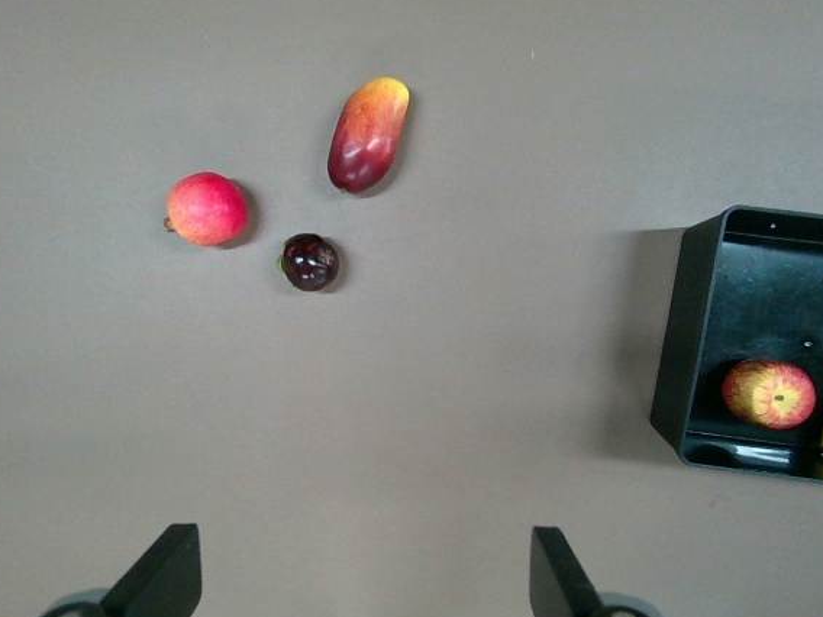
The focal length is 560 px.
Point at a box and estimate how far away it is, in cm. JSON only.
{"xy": [758, 294], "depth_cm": 59.5}
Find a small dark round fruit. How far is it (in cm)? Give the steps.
Location: (310, 261)
Edge pixels: (284, 249), (337, 276)
Size in the image = sqrt((337 - 284)**2 + (276 - 249)**2) = 59 px
Actual size ~ 6.0 cm
Depth = focal length * actual size / size in the image = 560 * 6.0 / 59 = 56.9 cm
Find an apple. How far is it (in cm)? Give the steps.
Location: (770, 394)
Edge pixels: (760, 425), (778, 361)
Size in the image = sqrt((778 - 760)**2 + (425 - 361)**2) = 66 px
Actual size ~ 6.6 cm
Depth = focal length * actual size / size in the image = 560 * 6.6 / 66 = 56.0 cm
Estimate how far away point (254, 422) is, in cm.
65.4
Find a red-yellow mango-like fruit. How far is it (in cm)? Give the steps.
Location: (364, 142)
Edge pixels: (348, 191), (386, 77)
Size in the image = sqrt((386 - 348)**2 + (191 - 77)**2) = 120 px
Actual size ~ 11.8 cm
Depth = focal length * actual size / size in the image = 560 * 11.8 / 120 = 55.1 cm
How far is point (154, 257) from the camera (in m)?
0.638
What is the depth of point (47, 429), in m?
0.673
